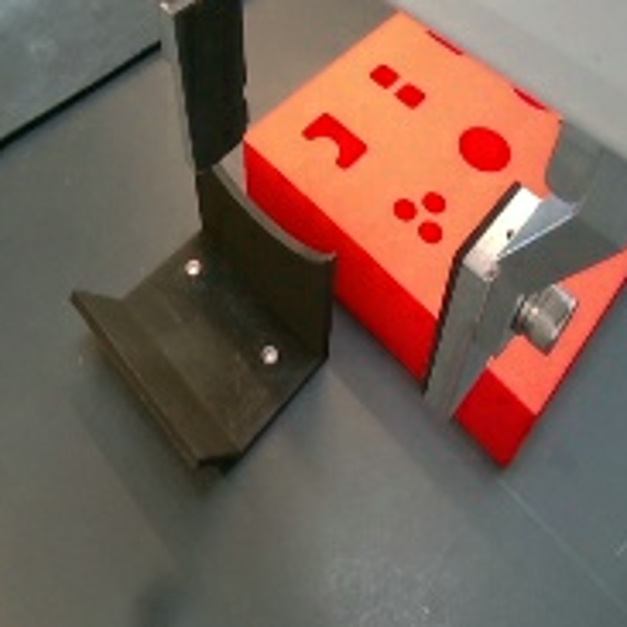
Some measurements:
[INFO] deeper object, the spot at 426,183 vs the spot at 97,495: spot at 426,183
[INFO] depth reading for the spot at 125,166 (centimeters): 42.4
[INFO] estimated 3D distance, the spot at 125,166 to the spot at 529,563 (centimeters): 35.5
[INFO] larger camera distance the spot at 214,460 or the spot at 337,409: spot at 337,409
[INFO] distance between the spot at 97,495 and the spot at 337,409 (centimeters): 14.6
[INFO] the spot at 426,183 → the spot at 563,464 length (centimeters): 15.6
